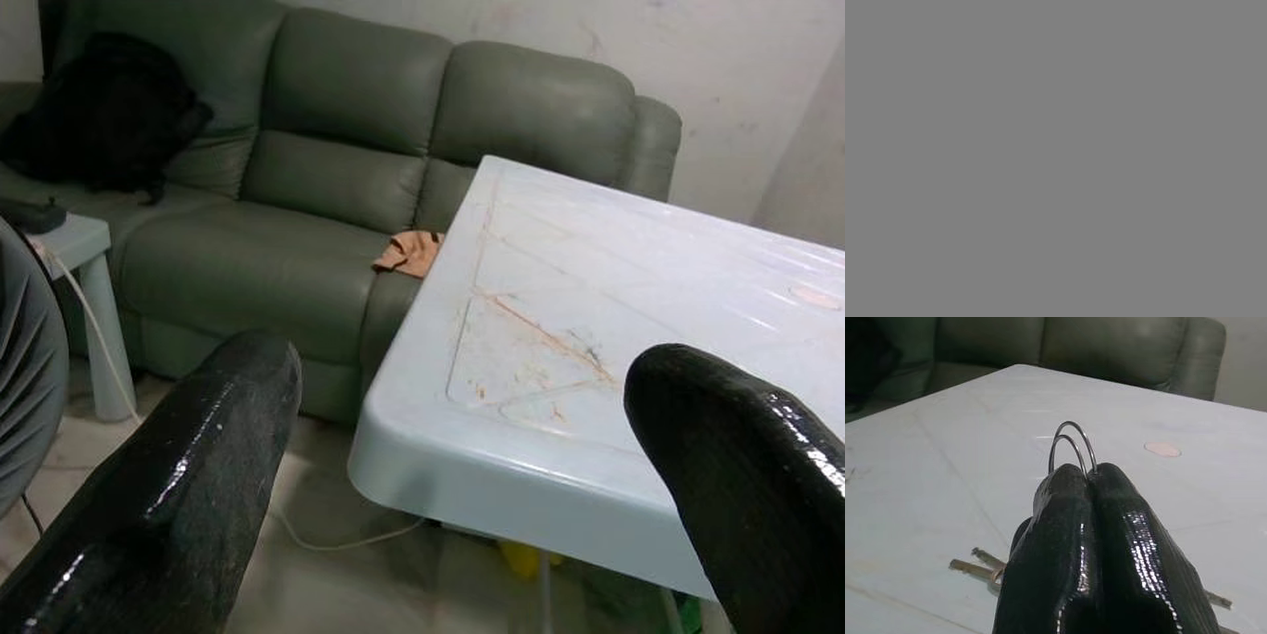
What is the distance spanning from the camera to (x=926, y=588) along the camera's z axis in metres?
0.235

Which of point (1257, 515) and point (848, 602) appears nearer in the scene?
point (848, 602)

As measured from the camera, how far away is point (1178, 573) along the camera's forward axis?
6.3cm

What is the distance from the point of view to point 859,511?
0.297m

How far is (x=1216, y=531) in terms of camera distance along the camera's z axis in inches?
13.08

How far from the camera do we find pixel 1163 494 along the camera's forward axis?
1.257ft

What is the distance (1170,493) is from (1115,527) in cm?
33.6

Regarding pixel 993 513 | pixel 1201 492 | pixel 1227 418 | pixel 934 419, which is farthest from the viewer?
pixel 1227 418

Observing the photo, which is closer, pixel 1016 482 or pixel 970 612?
pixel 970 612

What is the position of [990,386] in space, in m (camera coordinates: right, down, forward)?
(-0.126, -0.170, 0.709)

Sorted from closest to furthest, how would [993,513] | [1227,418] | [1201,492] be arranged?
[993,513] → [1201,492] → [1227,418]

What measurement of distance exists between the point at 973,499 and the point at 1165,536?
0.919ft

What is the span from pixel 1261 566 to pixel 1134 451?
8.74 inches

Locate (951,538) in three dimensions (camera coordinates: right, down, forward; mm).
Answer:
(-79, 46, 280)

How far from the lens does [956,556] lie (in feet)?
0.865

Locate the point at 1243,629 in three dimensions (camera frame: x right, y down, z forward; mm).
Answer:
(115, 94, 235)

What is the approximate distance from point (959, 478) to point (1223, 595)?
24.5cm

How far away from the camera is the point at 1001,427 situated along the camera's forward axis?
0.499m

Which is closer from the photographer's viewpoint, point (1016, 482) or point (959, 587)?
point (959, 587)

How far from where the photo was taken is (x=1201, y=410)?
0.788 meters

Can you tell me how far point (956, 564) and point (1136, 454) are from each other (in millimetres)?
287

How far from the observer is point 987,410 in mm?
558

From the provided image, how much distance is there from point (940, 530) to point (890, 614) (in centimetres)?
8.2
